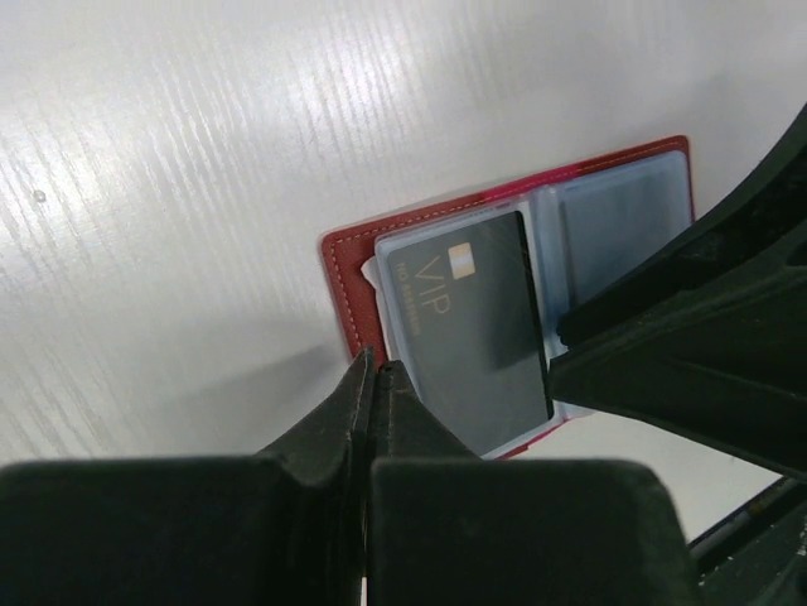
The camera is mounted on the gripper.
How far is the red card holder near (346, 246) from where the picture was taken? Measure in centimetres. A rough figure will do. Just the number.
16
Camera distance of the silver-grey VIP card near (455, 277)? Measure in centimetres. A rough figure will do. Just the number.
17
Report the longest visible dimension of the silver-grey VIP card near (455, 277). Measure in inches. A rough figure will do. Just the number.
3
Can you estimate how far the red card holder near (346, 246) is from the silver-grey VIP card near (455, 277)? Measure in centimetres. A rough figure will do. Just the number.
4
